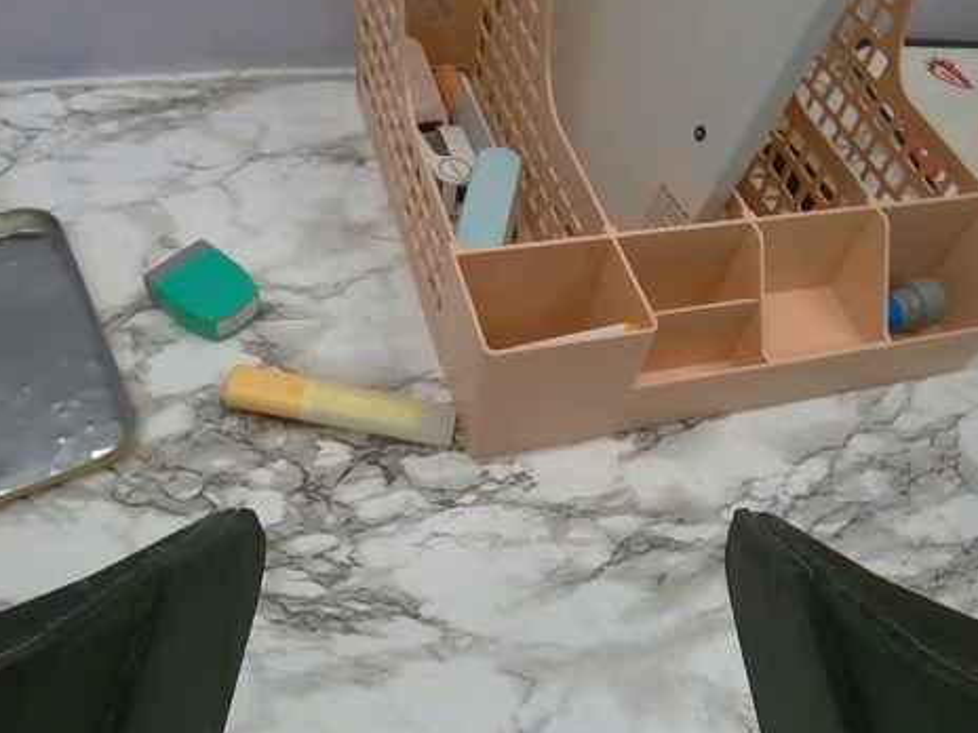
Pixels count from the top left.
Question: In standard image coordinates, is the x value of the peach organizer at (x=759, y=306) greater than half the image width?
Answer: yes

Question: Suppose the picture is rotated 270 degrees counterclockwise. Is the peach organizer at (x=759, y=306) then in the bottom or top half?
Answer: bottom

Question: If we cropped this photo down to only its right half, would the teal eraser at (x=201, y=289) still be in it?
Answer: no

